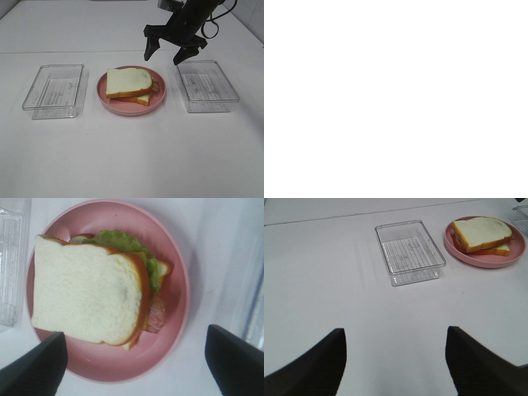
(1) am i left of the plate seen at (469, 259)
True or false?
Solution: True
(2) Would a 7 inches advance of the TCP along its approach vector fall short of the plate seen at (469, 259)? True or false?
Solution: True
